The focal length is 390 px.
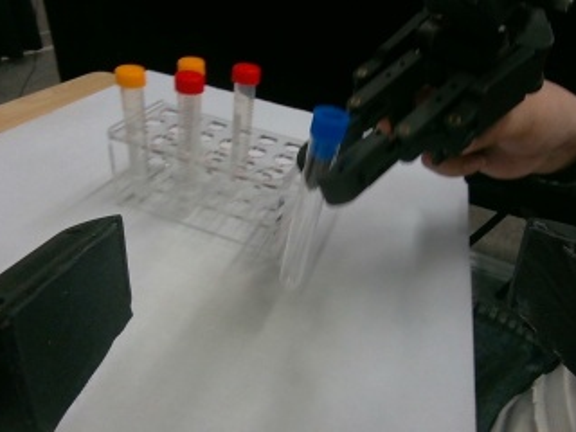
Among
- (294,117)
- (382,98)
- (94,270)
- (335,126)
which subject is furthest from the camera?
(294,117)

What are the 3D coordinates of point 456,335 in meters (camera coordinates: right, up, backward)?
(0.123, -0.087, -0.286)

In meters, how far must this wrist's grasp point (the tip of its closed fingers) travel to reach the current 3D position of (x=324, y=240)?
0.239

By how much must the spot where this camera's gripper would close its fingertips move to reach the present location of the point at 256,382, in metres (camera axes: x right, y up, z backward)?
(-0.027, -0.093, -0.122)

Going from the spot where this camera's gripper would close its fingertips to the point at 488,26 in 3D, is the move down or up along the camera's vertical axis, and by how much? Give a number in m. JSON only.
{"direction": "up", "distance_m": 0.099}

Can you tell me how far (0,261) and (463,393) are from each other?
0.332 meters

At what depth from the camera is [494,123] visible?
19.3 centimetres

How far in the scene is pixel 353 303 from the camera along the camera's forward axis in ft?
0.975

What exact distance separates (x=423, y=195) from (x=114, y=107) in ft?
1.315

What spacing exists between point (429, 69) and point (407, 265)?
0.577ft

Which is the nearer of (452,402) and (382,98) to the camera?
(382,98)

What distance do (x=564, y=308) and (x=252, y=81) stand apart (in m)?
0.275

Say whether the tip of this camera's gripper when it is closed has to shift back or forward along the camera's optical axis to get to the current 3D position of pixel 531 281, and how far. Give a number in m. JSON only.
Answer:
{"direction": "back", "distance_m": 0.031}

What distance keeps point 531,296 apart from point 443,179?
1.363ft

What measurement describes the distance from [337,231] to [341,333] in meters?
0.113

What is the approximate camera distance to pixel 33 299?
0.057 m

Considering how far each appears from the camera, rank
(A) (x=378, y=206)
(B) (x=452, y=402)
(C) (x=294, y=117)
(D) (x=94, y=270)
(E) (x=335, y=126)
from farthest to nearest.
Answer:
(C) (x=294, y=117)
(A) (x=378, y=206)
(B) (x=452, y=402)
(E) (x=335, y=126)
(D) (x=94, y=270)

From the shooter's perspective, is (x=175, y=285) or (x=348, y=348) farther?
(x=175, y=285)

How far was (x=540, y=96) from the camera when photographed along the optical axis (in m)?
0.223

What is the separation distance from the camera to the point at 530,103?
217 mm

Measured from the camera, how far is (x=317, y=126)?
0.569 ft

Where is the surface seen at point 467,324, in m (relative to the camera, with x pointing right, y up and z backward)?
(0.135, -0.082, -0.295)

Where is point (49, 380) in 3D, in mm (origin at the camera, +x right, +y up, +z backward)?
(-38, -26, -61)

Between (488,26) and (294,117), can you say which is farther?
(294,117)

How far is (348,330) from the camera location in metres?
0.276

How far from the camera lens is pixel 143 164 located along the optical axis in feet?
1.055

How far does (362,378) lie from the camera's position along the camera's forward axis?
248 mm
